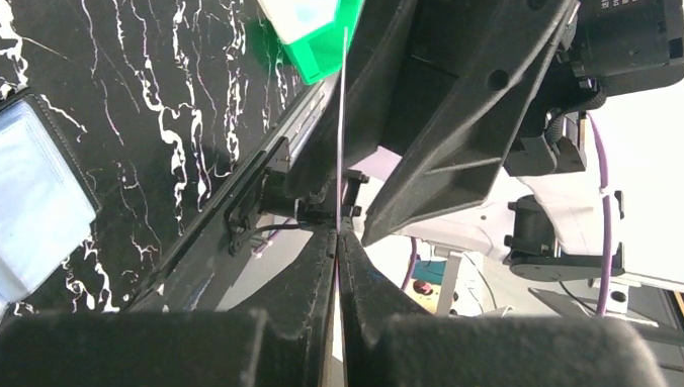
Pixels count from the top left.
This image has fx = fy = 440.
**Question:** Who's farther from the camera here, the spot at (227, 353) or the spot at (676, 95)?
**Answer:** the spot at (676, 95)

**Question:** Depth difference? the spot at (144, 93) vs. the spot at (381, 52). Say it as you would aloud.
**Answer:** one hundred sixty millimetres

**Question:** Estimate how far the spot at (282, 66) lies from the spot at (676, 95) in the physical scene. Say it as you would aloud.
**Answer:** six hundred millimetres

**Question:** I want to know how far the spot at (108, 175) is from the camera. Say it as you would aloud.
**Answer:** three hundred twenty-six millimetres

